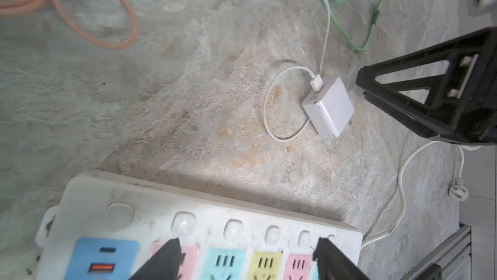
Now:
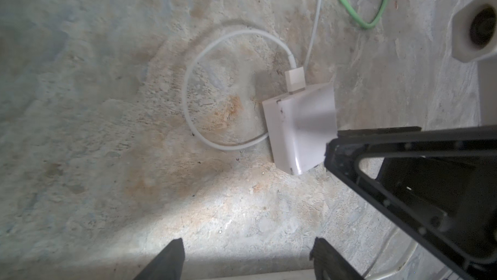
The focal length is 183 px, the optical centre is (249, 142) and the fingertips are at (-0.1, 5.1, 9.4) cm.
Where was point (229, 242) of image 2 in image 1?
[271, 183]
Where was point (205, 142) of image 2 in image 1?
[261, 112]
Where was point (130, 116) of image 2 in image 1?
[223, 90]
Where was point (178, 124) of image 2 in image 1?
[247, 98]
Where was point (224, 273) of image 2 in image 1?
[267, 204]
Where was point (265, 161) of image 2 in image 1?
[294, 131]
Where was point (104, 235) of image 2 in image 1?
[204, 159]
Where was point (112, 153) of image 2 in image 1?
[213, 110]
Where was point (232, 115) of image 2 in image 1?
[276, 97]
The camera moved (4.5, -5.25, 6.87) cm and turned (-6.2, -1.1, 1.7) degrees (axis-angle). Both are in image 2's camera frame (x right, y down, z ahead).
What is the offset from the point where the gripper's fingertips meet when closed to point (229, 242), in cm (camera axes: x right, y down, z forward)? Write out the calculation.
In image 1: (271, 183)
Lens distortion: small
Without the rotation = (271, 183) rotated by (6.2, 1.1, -1.7) degrees = (275, 162)
Shift in y = 162 - 242 = -80 px
Pixels from centre = 162 - 142 = 20 px
Depth = (focal length · move down - pixels from centre · move ahead) / shift = (183 · (-5.25) - 20 · 6.87) / (-80) = (-960.75 - 137.4) / (-80) = -1098.15 / (-80) = 13.7 cm
Right of the camera ≈ -1.5 cm
Down from the camera ≈ 6.9 cm
From the fingertips = (right, down, depth) - fingertips = (-1.5, 6.9, 13.7) - (-0.1, 5.1, 9.4) = (-1.4, 1.8, 4.3) cm
Between the fingers? no
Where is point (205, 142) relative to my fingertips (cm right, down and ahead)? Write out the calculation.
In image 1: (261, 112)
Lens distortion: small
Without the rotation = (261, 112) rotated by (6.2, 1.1, -1.7) degrees = (264, 91)
Shift in x = 264 - 205 = 59 px
Pixels from centre = 264 - 249 = 15 px
Depth = (focal length · move right - pixels from centre · move ahead) / shift = (183 · 4.5 - 15 · 6.87) / 59 = (823.5 - 103.05) / 59 = 720.45 / 59 = 12.2 cm
Right of the camera = (x - centre x) · depth / focal length = (205 - 249) · 12.2 / 183 = -2.9 cm
Down from the camera = (y - centre y) · depth / focal length = (142 - 142) · 12.2 / 183 = 0.0 cm
From the fingertips = (right, down, depth) - fingertips = (-2.9, 0.0, 12.2) - (-0.1, 5.1, 9.4) = (-2.8, -5.1, 2.8) cm
Between the fingers? no
